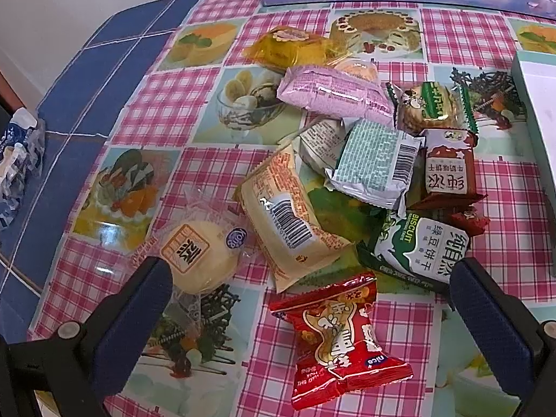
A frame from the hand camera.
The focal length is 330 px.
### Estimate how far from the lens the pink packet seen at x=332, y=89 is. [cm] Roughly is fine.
26 cm.

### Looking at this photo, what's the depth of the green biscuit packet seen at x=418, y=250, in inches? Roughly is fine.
8 in.

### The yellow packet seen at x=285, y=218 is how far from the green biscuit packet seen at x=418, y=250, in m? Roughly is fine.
0.09 m.

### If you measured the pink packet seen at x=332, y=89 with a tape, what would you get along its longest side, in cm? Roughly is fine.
10 cm.

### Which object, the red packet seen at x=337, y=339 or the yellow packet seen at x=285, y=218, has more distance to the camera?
The yellow packet.

